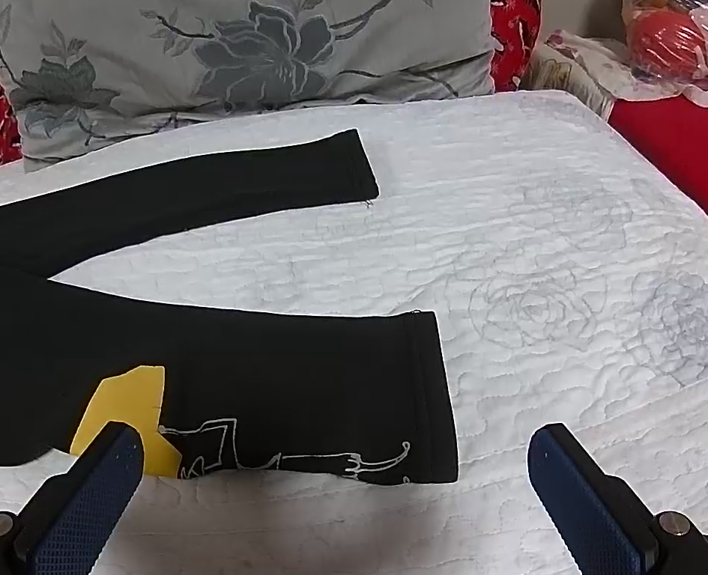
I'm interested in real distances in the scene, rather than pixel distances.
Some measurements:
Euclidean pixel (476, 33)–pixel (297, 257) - 0.373 m.
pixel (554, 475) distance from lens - 0.092 m.
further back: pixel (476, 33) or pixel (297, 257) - Pixel (476, 33).
